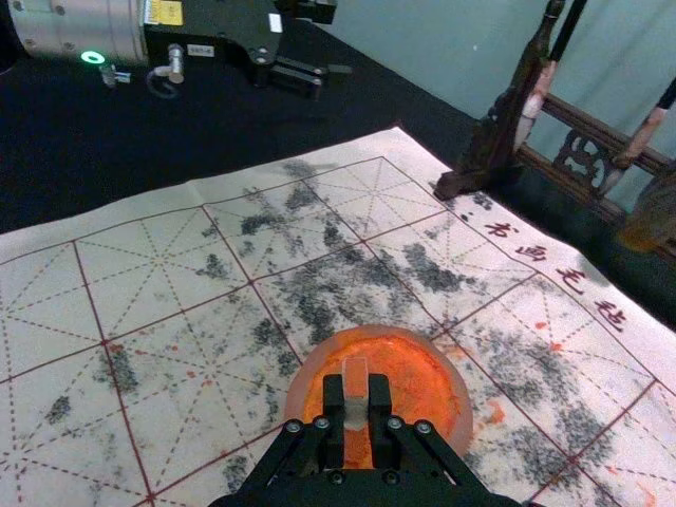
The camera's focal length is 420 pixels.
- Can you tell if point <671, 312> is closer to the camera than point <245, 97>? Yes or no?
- Yes.
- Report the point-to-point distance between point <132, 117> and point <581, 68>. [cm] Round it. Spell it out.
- Forty-seven centimetres.
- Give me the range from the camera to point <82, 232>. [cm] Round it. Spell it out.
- Thirty-two centimetres.
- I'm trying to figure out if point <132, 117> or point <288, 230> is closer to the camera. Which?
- Point <288, 230>.
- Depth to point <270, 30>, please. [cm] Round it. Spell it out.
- Thirty-one centimetres.
